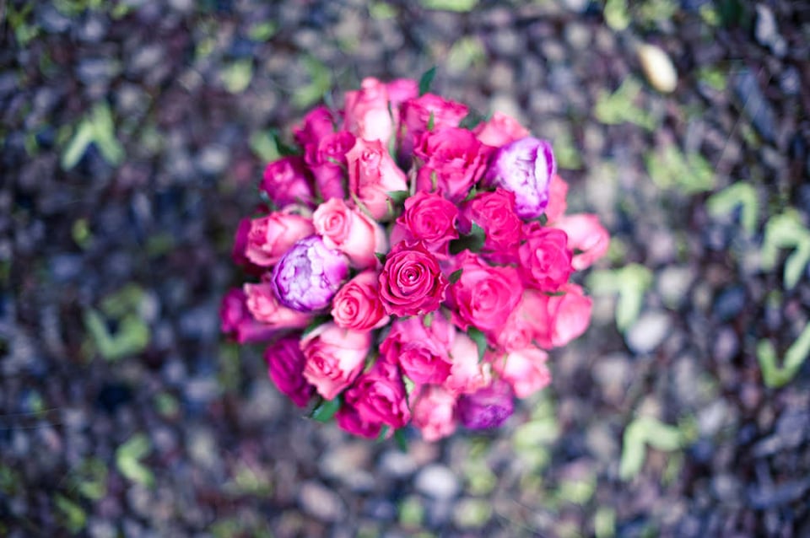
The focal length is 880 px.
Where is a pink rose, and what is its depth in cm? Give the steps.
Location: (483, 293)
Opposite edges: (476, 255), (491, 334)
Span in pixels = sqrt((491 - 476)^2 + (334 - 255)^2) = 80 px
Actual span: about 5.1 cm
Depth = focal length * actual span / span in pixels = 880 * 5.1 / 80 = 56.1 cm
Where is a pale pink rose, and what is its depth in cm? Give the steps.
Location: (334, 357)
Opposite edges: (316, 390), (348, 330)
Span in pixels = sqrt((348 - 316)^2 + (390 - 330)^2) = 68 px
Actual span: about 4.4 cm
Depth = focal length * actual span / span in pixels = 880 * 4.4 / 68 = 56.9 cm
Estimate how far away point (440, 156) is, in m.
0.572
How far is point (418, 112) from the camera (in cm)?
60.6
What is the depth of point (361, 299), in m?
0.553
